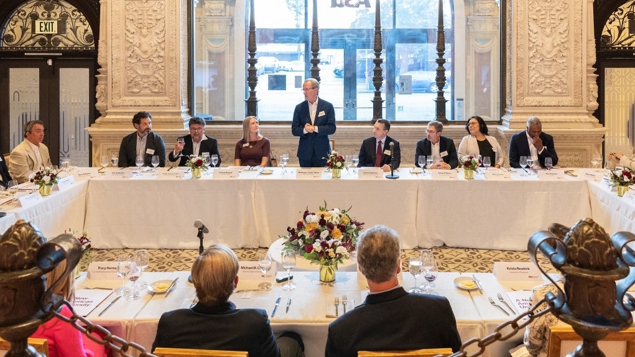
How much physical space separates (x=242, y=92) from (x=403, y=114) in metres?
2.61

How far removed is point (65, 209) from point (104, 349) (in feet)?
10.1

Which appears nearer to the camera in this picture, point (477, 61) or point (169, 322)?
point (169, 322)

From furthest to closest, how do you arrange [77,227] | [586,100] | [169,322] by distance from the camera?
1. [586,100]
2. [77,227]
3. [169,322]

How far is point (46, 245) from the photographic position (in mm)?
1364

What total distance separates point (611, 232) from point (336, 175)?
7.39 ft

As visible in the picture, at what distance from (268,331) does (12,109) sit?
765cm

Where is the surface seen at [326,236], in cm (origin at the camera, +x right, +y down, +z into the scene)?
(5, 30, 360)

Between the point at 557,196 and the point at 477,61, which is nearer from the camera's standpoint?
the point at 557,196

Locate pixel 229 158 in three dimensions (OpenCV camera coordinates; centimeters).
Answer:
(-111, -25, 887)

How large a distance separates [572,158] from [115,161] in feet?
17.8

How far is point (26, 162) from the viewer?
653 centimetres

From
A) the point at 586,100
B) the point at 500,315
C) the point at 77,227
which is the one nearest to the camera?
the point at 500,315

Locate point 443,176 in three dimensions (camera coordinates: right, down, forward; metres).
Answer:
(1.11, -0.02, 6.14)

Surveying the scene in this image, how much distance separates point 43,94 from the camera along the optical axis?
29.5 ft

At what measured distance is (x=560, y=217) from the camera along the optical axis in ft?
19.8

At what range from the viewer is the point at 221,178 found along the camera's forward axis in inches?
239

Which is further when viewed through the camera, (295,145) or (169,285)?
(295,145)

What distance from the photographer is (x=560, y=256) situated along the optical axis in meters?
1.36

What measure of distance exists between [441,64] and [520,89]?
112cm

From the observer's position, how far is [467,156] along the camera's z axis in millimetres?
6196

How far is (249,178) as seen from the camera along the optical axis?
6.05m

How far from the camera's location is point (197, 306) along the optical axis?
247cm
